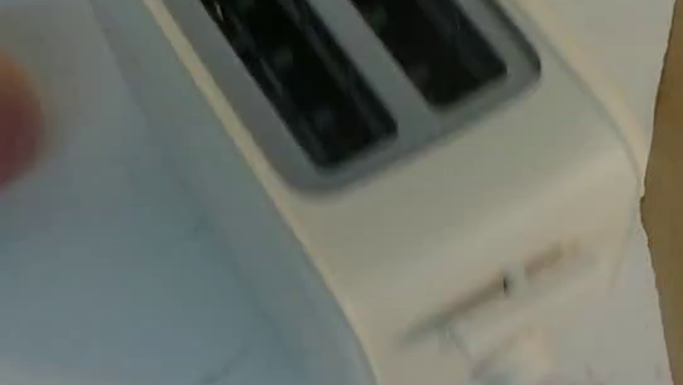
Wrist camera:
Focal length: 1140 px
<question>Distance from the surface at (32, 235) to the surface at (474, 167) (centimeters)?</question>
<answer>25.9 centimetres.</answer>
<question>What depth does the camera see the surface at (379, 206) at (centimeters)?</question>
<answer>36.2 centimetres.</answer>
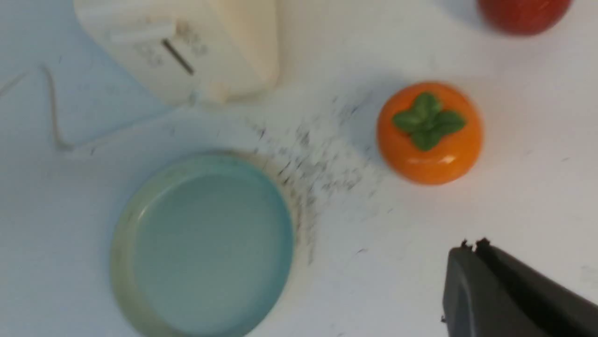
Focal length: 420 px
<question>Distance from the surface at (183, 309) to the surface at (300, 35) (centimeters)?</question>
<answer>33.1 centimetres.</answer>
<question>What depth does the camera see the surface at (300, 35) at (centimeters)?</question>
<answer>51.0 centimetres.</answer>
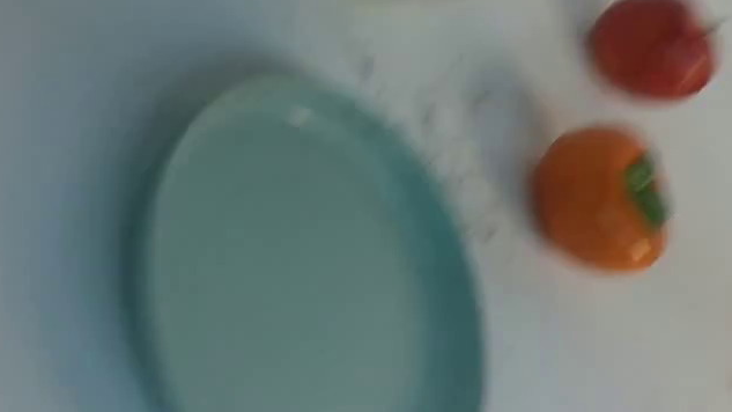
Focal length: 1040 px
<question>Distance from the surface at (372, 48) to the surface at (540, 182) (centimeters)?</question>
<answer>12.4 centimetres.</answer>
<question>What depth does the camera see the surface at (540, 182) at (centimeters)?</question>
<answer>55.8 centimetres.</answer>
